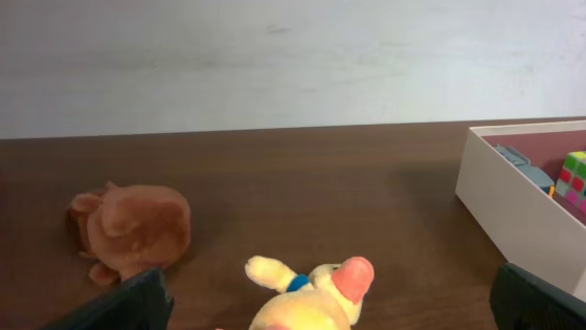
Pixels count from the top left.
Lining my fingers up with the plush located at column 134, row 218 takes a sideways move of 0.171 metres left.
The camera's distance to the plush located at column 134, row 218 comes out to 0.290 metres.
